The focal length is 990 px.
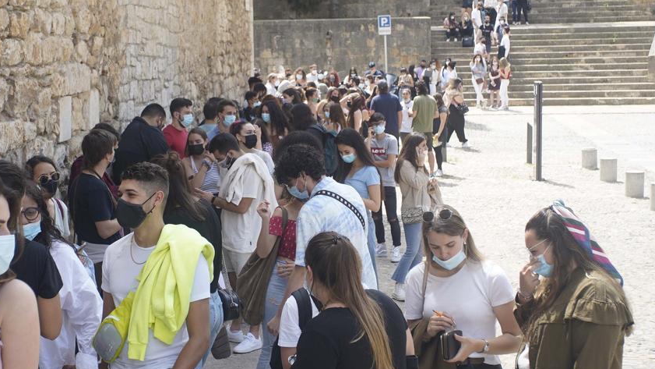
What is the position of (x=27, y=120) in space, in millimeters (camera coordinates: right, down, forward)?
(-2071, -442, 6743)

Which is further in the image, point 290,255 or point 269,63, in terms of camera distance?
point 269,63

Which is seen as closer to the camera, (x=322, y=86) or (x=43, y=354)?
(x=43, y=354)

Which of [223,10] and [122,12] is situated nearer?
[122,12]

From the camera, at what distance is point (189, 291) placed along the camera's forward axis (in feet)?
12.1

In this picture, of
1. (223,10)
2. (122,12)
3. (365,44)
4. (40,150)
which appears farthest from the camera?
(365,44)

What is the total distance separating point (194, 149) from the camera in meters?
8.06

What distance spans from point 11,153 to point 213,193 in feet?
5.50

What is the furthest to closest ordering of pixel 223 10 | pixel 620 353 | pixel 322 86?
1. pixel 322 86
2. pixel 223 10
3. pixel 620 353

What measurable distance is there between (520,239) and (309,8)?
1086 inches

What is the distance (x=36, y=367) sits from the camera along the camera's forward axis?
2.60 metres

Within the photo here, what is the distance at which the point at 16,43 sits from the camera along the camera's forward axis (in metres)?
6.56

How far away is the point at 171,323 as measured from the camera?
3642 mm

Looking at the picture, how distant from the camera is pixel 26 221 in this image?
4220 mm

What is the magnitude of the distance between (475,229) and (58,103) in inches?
221

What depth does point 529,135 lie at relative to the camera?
16.8 m

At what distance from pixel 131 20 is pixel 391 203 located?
3194 mm

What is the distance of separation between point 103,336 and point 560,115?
76.8 feet

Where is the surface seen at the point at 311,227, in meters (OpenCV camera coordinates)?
(-0.08, 0.20, 4.69)

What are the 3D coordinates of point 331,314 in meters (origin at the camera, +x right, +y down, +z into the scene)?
(0.01, 0.43, 3.32)

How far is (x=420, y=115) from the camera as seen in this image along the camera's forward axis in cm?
1493

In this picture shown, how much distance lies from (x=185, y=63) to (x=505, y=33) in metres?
18.2

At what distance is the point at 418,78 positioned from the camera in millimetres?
26923
